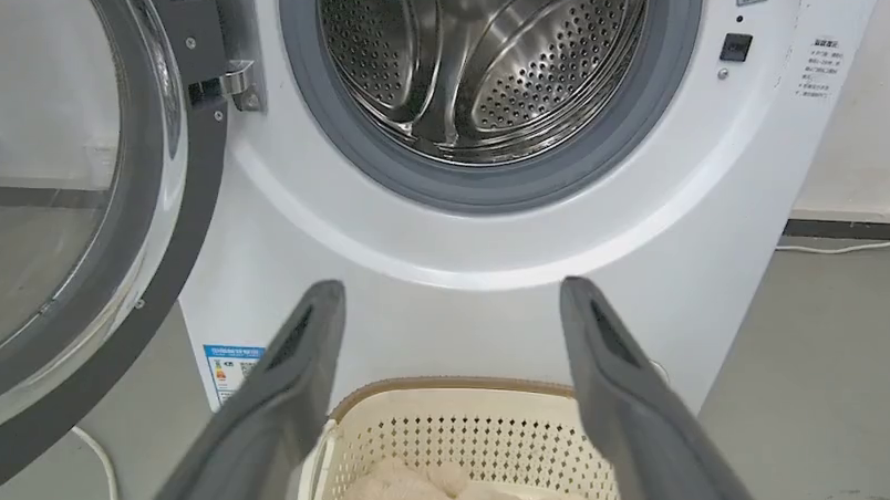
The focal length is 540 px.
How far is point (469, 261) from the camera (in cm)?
55.3
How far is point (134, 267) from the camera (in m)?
0.305
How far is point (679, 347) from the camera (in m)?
0.606
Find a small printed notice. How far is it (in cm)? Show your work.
Position in the image: (818, 85)
Edges: (814, 97), (833, 38)
Apparent size = sqrt((833 - 814)^2 + (97 - 38)^2) = 62 px
Physical size ≈ 4.7 cm
Depth = focal length * physical size / apparent size = 540 * 4.7 / 62 = 40.9 cm
